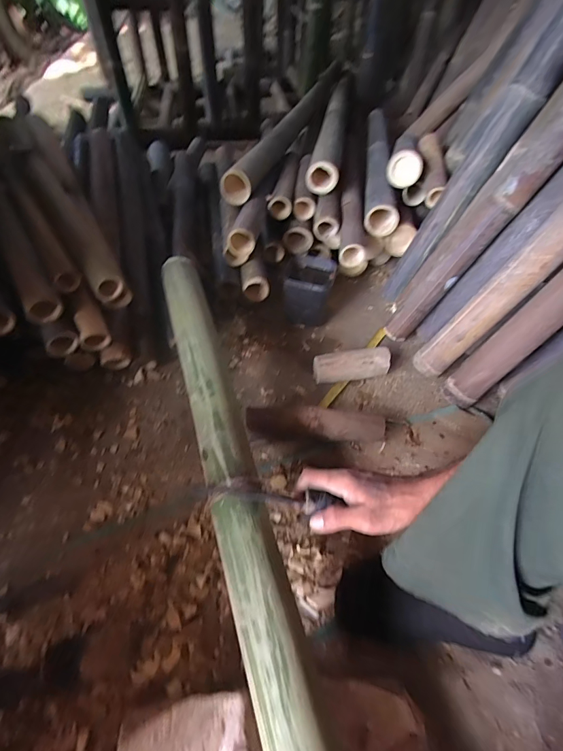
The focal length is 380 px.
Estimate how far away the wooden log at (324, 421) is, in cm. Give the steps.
Endpoints: (245, 422), (386, 425)
Real span ~ 25.8 cm
Span in pixels = sqrt((386 - 245)**2 + (425 - 422)**2) = 141 px
Depth = focal length * real span / span in pixels = 380 * 25.8 / 141 = 69.5 cm
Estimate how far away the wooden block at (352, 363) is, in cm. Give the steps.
Endpoints: (312, 371), (390, 360)
Real span ~ 16.5 cm
Span in pixels = sqrt((390 - 312)**2 + (371 - 360)**2) = 79 px
Depth = focal length * real span / span in pixels = 380 * 16.5 / 79 = 79.4 cm
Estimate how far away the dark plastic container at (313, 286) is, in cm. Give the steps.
Endpoints: (309, 254), (309, 327)
Real span ~ 17.2 cm
Span in pixels = 327 - 254 = 73 px
Depth = focal length * real span / span in pixels = 380 * 17.2 / 73 = 89.5 cm
